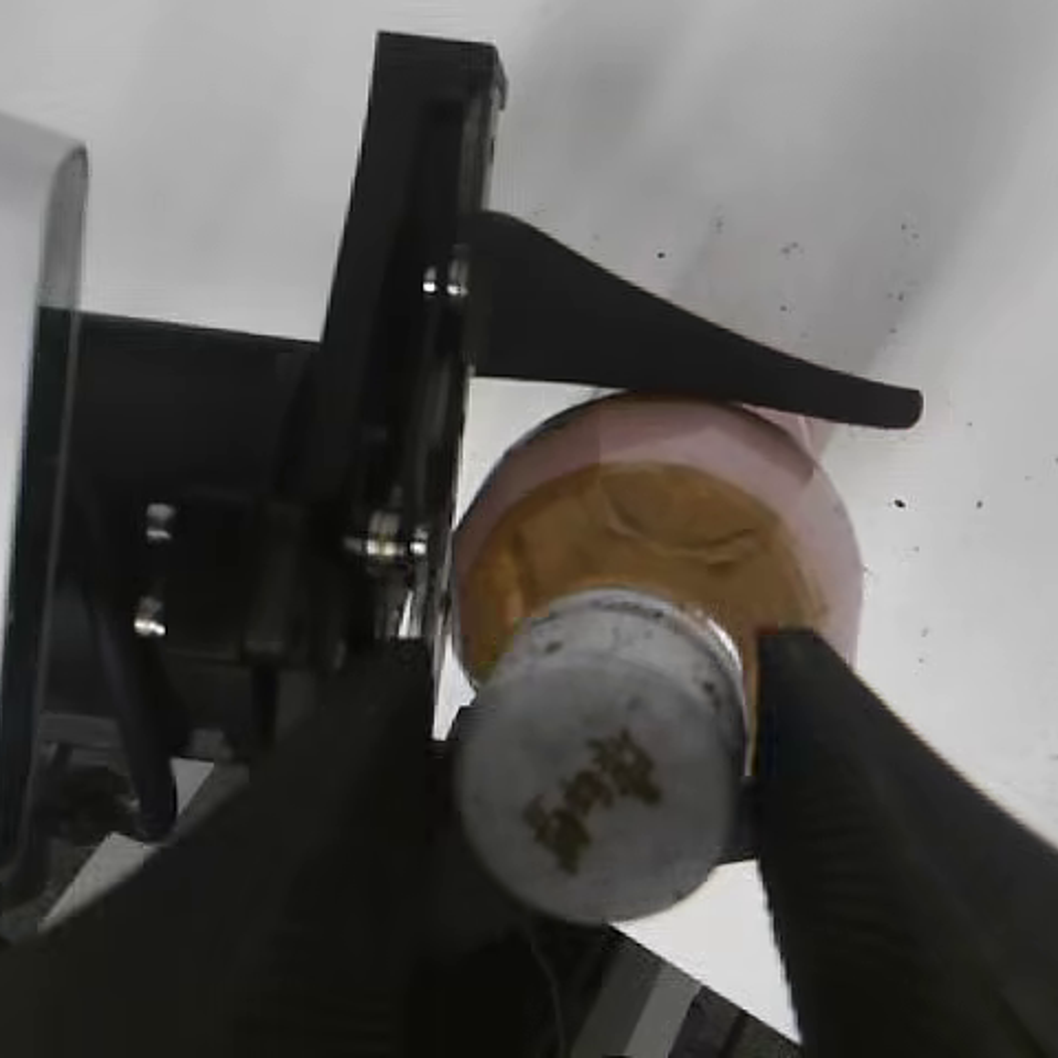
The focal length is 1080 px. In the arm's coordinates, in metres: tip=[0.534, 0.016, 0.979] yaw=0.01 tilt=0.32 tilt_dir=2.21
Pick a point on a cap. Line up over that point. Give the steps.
Cap: pixel (602, 774)
Going straight down, the gripper lands at: (596, 716)
Error right in the picture ≈ 0.003 m
Error up in the picture ≈ 0.000 m
Picture right, in the arm's axes = (cos(yaw), sin(yaw)) = (cos(0.01), sin(0.01)) = (1.000, 0.010)
Picture up, in the arm's axes = (-sin(yaw), cos(yaw)) = (-0.010, 1.000)
Move = error right * picture right + error up * picture up = 0.003 * (1.000, 0.010) + 0.000 * (-0.010, 1.000) = (0.003, 0.000) m
Goal = tip + move = (0.534, 0.016) + (0.003, 0.000) = (0.537, 0.016) m
Distance to move = sqrt(0.003^2 + 0.000^2) = 0.003 m
Lined up before the move (within 0.02 m)? 0.003 < 0.02, so yes
